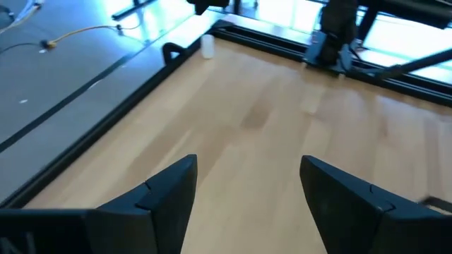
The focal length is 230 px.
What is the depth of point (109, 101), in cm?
174.3
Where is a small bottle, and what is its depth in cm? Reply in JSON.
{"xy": [207, 43], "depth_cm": 63.5}
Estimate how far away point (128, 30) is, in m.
2.441
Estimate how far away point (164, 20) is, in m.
2.623
